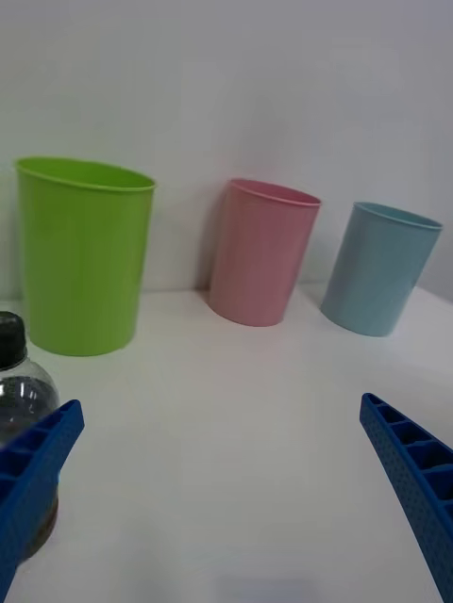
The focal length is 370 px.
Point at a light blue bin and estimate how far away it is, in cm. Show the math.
Position in the image: (377, 260)
Edges: (336, 257), (415, 283)
Span in the image = √((415 - 336)² + (283 - 257)²) = 83 px
Actual span ≈ 14.7 cm
Depth = focal length × actual span / span in the image = 370 × 14.7 / 83 = 65.5 cm
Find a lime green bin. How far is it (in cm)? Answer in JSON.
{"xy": [85, 241], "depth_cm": 40.5}
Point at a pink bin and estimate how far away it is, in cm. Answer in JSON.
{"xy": [263, 241], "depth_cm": 57.2}
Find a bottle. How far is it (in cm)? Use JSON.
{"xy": [25, 392], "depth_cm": 21.7}
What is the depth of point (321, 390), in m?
0.51
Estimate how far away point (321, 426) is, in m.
0.44
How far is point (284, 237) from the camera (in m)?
0.57
